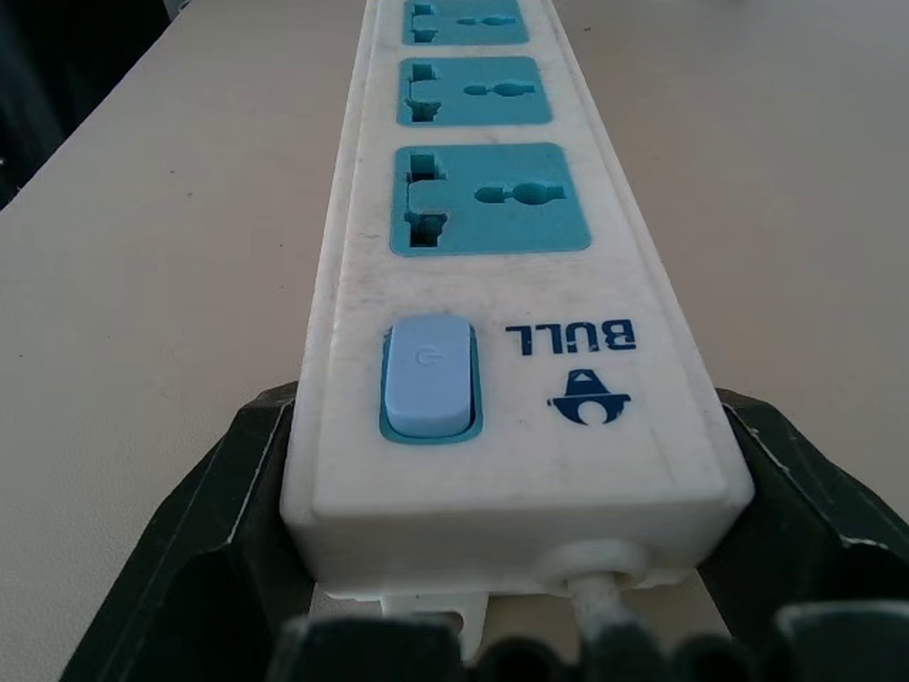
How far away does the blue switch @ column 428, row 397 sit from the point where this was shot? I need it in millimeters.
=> 67 mm
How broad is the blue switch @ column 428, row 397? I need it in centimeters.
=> 1.0 cm
